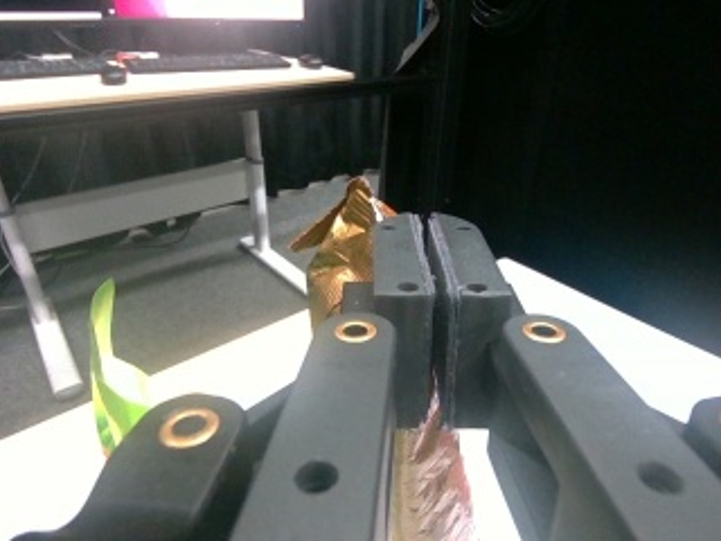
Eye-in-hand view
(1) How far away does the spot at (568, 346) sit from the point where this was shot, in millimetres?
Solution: ~70 millimetres
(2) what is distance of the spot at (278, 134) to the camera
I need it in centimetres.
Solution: ~233.1 centimetres
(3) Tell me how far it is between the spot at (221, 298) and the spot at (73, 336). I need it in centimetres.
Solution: ~45.1 centimetres
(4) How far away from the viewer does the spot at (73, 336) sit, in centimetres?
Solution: ~153.6 centimetres
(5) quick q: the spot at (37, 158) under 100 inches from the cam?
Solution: yep
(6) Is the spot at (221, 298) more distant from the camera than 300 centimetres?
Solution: nope
